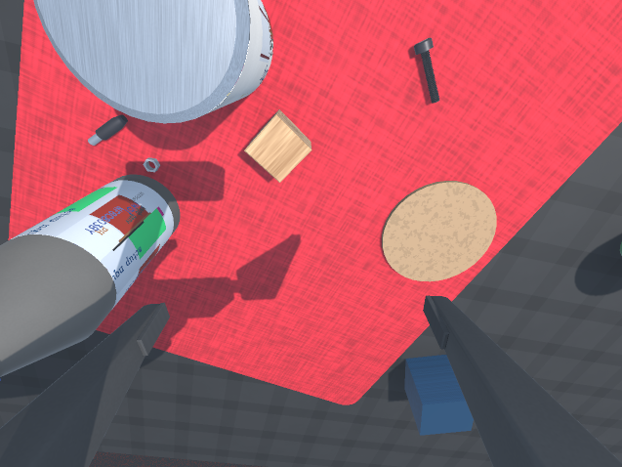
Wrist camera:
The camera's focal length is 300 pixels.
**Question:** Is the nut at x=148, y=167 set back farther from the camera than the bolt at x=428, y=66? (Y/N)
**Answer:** Y

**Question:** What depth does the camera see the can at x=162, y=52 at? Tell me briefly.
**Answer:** Roughly 10.8cm from the viewpoint.

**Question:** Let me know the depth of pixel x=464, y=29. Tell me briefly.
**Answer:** Maybe 20.0cm.

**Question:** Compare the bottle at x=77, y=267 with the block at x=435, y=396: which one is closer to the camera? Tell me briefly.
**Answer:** The bottle is nearer.

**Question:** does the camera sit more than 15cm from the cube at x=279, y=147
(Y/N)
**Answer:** Y

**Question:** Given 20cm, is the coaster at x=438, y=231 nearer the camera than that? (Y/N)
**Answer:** N

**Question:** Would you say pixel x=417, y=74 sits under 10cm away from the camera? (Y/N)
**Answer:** N

